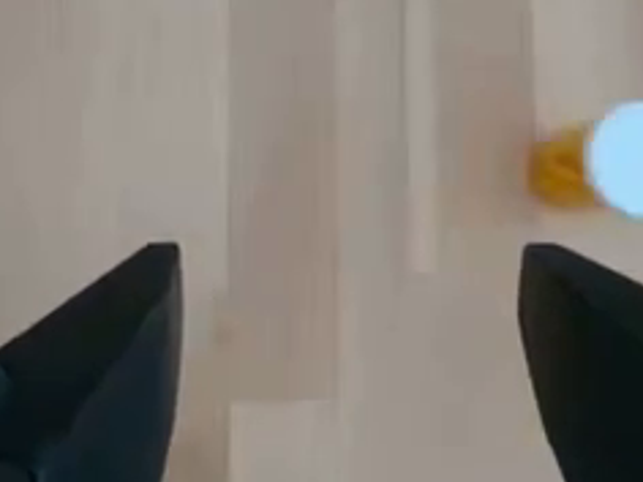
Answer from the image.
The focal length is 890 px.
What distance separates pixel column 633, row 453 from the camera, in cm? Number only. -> 8.4
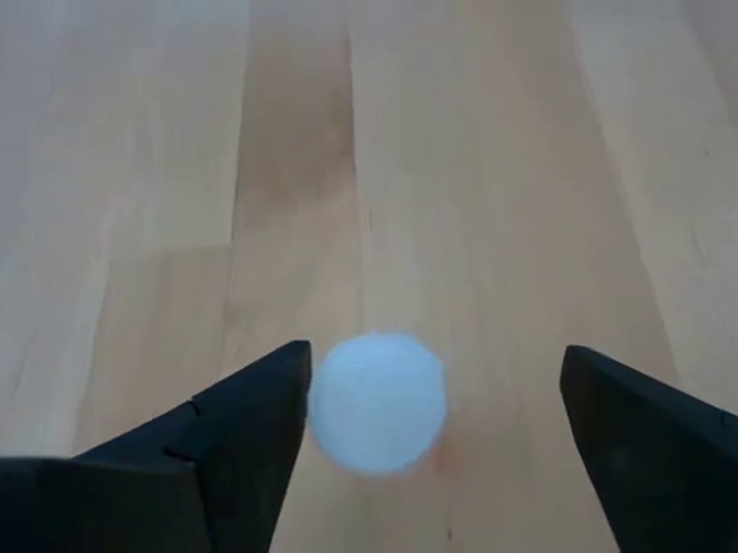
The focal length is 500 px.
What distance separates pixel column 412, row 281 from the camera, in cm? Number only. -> 16.7
